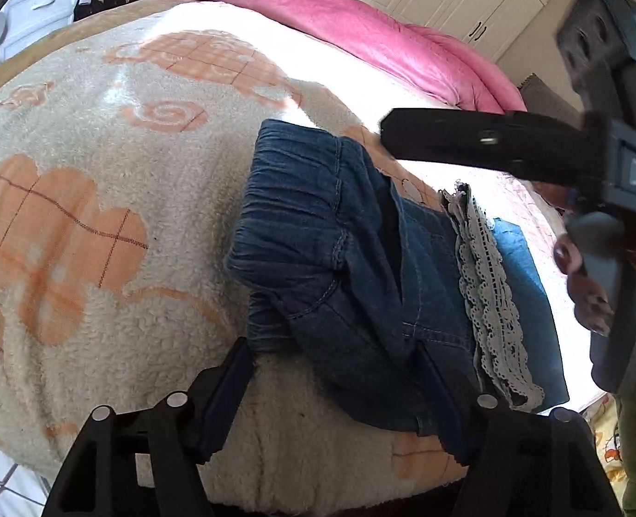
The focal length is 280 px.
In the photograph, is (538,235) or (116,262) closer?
(116,262)

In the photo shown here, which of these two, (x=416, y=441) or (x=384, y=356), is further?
(x=416, y=441)

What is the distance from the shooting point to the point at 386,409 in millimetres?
112

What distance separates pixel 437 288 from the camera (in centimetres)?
14.3

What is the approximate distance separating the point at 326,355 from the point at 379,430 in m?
0.063

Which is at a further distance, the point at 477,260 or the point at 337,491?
the point at 477,260

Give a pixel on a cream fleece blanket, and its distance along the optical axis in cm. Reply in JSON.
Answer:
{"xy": [104, 198], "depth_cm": 11.7}

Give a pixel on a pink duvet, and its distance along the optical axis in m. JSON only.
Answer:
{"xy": [359, 28], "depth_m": 0.609}

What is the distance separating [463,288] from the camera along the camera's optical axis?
189 mm

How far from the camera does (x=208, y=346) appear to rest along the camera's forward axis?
10.6 cm

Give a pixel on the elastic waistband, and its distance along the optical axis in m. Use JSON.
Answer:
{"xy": [299, 195], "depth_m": 0.101}

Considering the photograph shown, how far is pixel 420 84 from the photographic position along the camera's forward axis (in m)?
0.763

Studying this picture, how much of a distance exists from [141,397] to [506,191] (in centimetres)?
63.8

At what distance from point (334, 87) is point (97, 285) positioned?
1.253ft

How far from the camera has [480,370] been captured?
15.4cm

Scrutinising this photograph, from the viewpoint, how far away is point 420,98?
61.9cm

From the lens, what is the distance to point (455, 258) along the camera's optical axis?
0.204 m

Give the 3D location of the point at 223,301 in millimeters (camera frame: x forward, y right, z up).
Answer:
(120, -42, -18)

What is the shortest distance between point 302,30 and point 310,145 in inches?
30.22

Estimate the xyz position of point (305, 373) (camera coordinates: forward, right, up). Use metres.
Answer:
(0.120, -0.006, -0.051)
